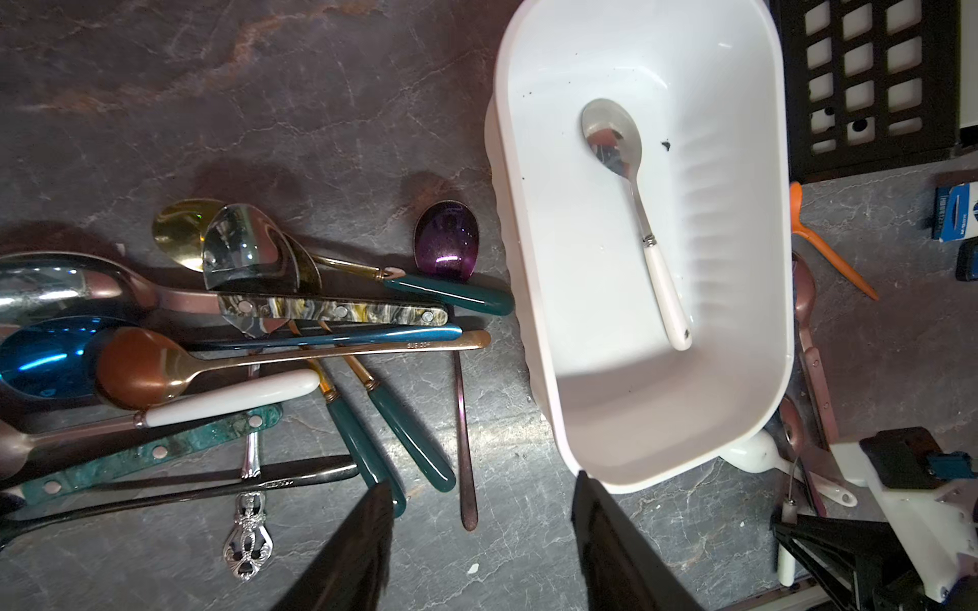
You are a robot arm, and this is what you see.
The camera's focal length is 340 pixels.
> Which side of the image is free of the white storage box near 643,406, right or left?
Left
> Starting at the middle of the photo, does the path to the white storage box near 643,406 head towards or away from the right border?
Towards
